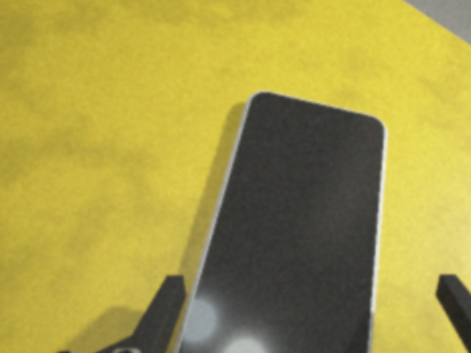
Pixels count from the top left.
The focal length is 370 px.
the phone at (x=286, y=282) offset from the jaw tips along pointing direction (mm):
8
